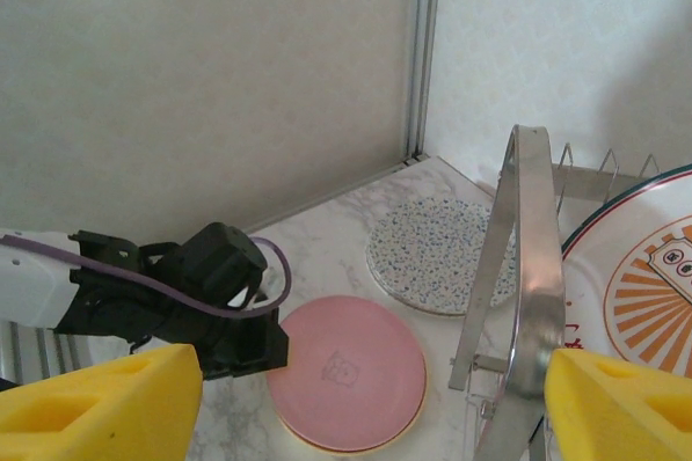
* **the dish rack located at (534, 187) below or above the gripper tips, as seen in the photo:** above
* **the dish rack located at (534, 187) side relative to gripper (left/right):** right
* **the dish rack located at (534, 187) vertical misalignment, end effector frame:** down: 3 cm
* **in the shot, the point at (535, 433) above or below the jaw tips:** below
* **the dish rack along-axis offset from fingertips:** 16 cm
